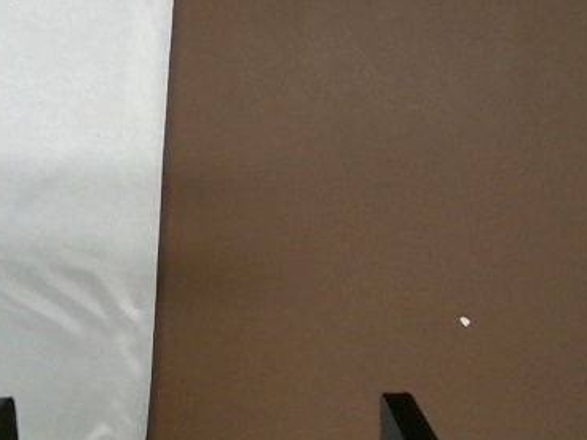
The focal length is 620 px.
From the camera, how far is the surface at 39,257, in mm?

Estimated at 586 mm.

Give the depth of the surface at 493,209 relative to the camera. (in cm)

It's roughly 60.4 cm from the lens.

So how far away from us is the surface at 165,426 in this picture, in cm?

Depth: 62.4 cm.

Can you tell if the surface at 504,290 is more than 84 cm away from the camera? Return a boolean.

false

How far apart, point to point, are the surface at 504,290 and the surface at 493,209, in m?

About 0.081 m.

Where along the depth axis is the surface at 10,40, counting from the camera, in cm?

55.0 cm, roughly.

